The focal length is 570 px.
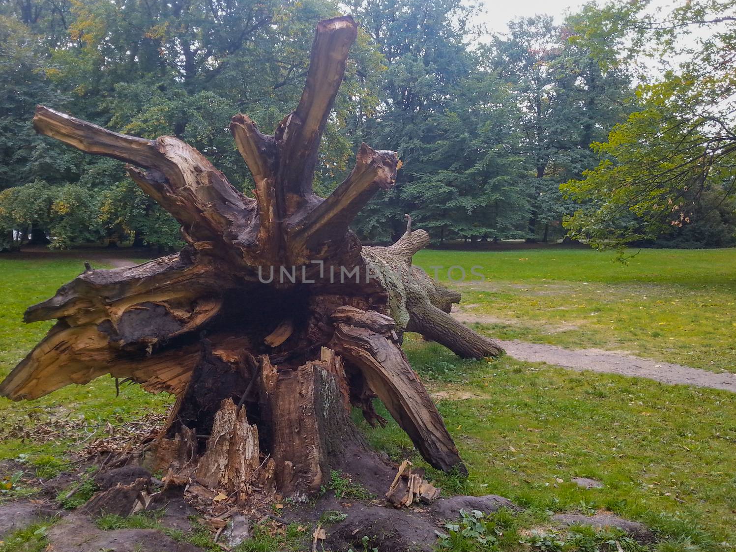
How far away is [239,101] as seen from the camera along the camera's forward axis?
59.1 ft

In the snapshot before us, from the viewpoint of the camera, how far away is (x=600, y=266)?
2093 centimetres

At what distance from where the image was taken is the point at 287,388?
3.97 meters

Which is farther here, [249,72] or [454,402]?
[249,72]

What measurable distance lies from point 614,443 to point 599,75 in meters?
32.4

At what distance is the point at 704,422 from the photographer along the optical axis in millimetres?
5137

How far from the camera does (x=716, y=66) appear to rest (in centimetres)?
1333

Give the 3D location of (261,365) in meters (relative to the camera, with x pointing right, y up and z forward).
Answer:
(-0.78, -0.65, 4.16)

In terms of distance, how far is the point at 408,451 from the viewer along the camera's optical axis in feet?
14.6

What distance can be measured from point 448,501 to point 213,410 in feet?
5.93

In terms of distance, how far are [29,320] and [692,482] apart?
461 cm

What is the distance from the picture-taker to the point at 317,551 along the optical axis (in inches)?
114

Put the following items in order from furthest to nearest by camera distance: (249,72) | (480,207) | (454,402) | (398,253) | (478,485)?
(480,207) → (249,72) → (398,253) → (454,402) → (478,485)

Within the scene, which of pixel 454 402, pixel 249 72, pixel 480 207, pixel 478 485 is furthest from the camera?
pixel 480 207

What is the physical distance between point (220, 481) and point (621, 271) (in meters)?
18.7

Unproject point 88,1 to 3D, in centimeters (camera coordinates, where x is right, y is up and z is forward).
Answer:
(-886, 869, 1804)

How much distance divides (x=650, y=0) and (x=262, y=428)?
1532 cm

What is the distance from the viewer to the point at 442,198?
29.6 m

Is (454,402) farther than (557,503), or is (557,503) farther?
(454,402)

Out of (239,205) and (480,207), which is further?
(480,207)

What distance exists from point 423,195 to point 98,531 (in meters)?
27.3

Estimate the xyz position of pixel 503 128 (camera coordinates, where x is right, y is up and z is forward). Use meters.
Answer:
(7.28, 7.97, 30.65)

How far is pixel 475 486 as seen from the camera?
380cm
